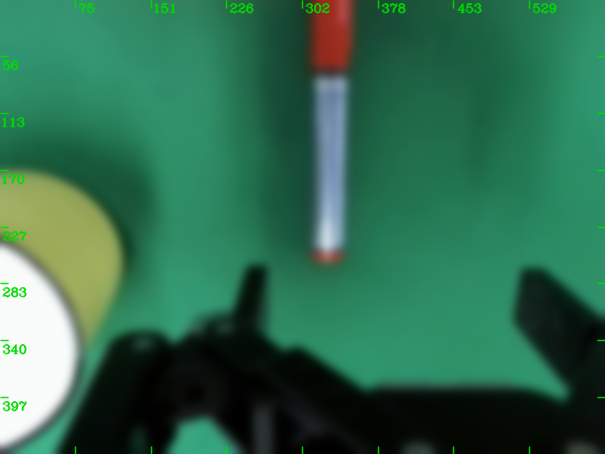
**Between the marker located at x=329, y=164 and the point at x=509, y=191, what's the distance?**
About 10.8 cm apart.

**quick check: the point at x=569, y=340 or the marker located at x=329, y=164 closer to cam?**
The point at x=569, y=340, I think.

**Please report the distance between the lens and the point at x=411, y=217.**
25.5 cm, roughly.

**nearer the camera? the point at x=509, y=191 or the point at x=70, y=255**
Should be the point at x=70, y=255.

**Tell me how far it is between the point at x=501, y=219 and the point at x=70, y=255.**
Looks like 22.0 cm.

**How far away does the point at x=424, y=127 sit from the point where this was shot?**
23.9 cm from the camera.

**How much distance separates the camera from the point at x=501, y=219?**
The camera is 26.3 cm from the point at x=501, y=219.

